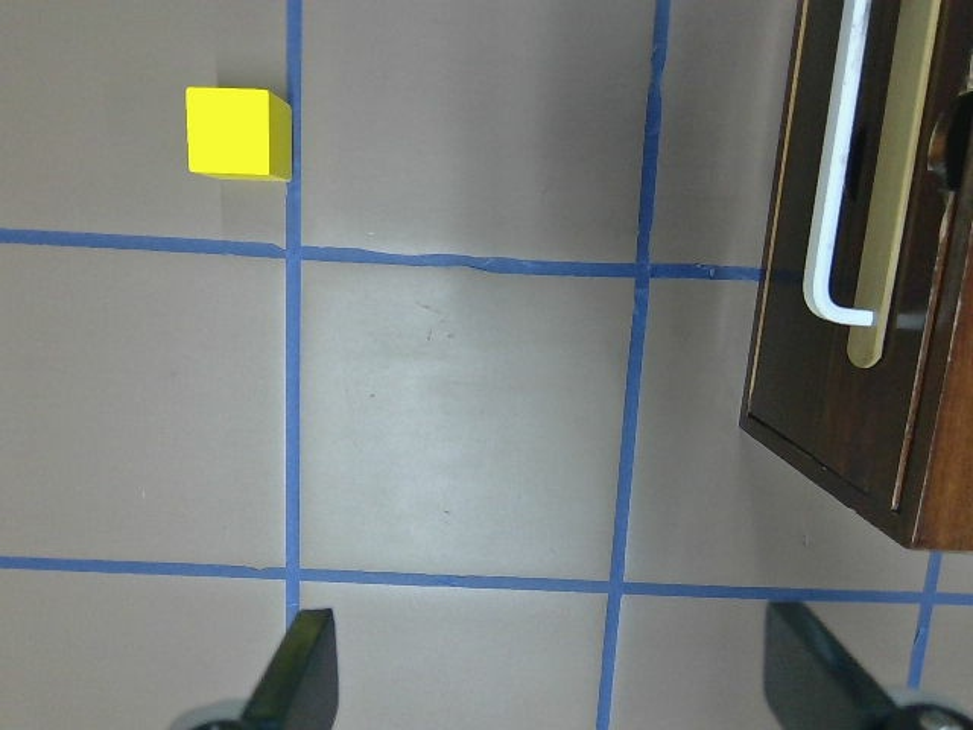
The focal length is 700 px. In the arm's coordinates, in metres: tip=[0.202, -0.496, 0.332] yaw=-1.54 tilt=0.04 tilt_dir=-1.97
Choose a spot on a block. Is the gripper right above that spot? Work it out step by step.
Block: at (237, 134)
Spot straight below the gripper: (492, 385)
Gap right in the picture ≈ -0.150 m
Gap up in the picture ≈ 0.164 m
Picture right, in the arm's axes = (cos(yaw), sin(yaw)) = (cos(-1.54), sin(-1.54)) = (0.031, -1.000)
Picture up, in the arm's axes = (-sin(yaw), cos(yaw)) = (1.000, 0.031)
Move = gap right · picture right + gap up · picture up = -0.150 · (0.031, -1.000) + 0.164 · (1.000, 0.031) = (0.159, 0.155) m
Target = tip + move = (0.202, -0.496) + (0.159, 0.155) = (0.361, -0.341) m
Length of the move = √(0.159² + 0.155²) = 0.222 m
Lined up (within 0.02 m)? 0.222 ≥ 0.02, so no
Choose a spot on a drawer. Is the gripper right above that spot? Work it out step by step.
Drawer: at (861, 289)
Spot straight below the gripper: (492, 385)
Gap right in the picture ≈ 0.177 m
Gap up in the picture ≈ 0.067 m
Picture right, in the arm's axes = (cos(yaw), sin(yaw)) = (cos(-1.54), sin(-1.54)) = (0.031, -1.000)
Picture up, in the arm's axes = (-sin(yaw), cos(yaw)) = (1.000, 0.031)
Move = gap right · picture right + gap up · picture up = 0.177 · (0.031, -1.000) + 0.067 · (1.000, 0.031) = (0.072, -0.175) m
Target = tip + move = (0.202, -0.496) + (0.072, -0.175) = (0.274, -0.671) m
Length of the move = √(0.072² + (-0.175)²) = 0.189 m
Lined up (within 0.02 m)? 0.189 ≥ 0.02, so no
